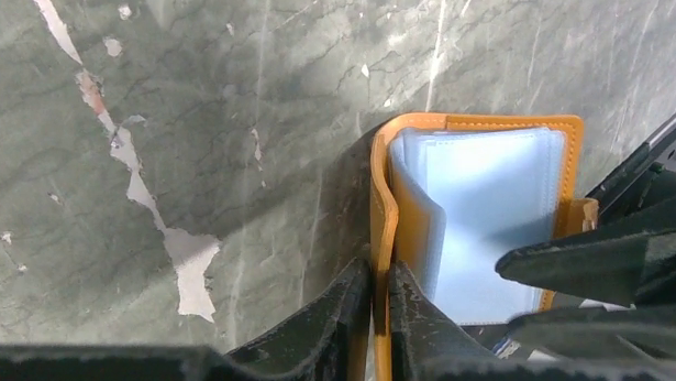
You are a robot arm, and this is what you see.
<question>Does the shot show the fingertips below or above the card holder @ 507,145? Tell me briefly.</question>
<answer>The fingertips appear below the card holder @ 507,145 in the shot.</answer>
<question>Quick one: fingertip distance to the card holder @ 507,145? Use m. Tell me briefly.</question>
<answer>From the end effector fingertips to the card holder @ 507,145 it is 0.072 meters.</answer>
